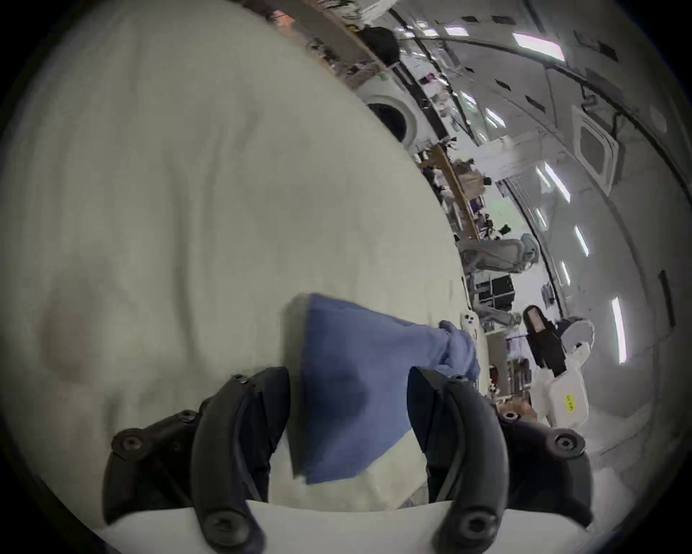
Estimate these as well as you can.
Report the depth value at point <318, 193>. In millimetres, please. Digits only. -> 191
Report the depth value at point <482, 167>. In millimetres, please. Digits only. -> 4831
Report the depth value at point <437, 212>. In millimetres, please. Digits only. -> 859
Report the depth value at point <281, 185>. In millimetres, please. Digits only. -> 153
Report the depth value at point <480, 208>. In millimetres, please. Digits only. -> 1841
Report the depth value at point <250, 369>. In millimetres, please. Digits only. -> 97
